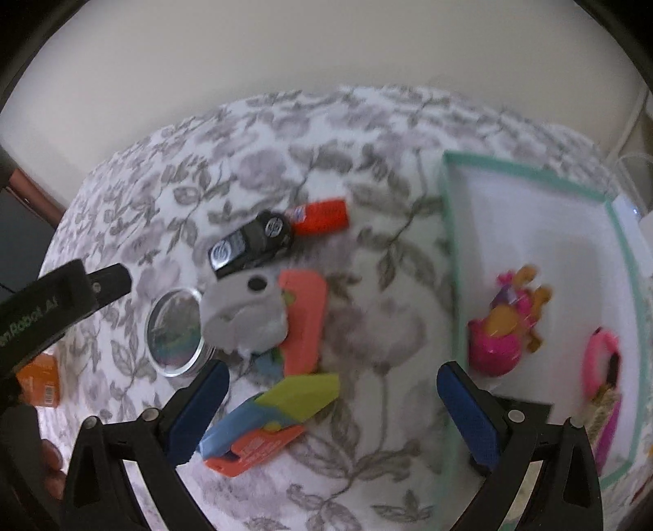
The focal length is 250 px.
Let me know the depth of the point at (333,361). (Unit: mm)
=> around 160 millimetres
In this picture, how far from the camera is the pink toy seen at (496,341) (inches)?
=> around 4.4 inches
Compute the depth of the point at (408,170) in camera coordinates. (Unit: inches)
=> around 8.1 inches
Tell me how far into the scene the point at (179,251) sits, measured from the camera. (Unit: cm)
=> around 21.7 centimetres
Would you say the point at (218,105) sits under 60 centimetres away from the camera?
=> yes
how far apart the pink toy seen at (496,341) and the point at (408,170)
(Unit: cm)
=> around 16.7 centimetres
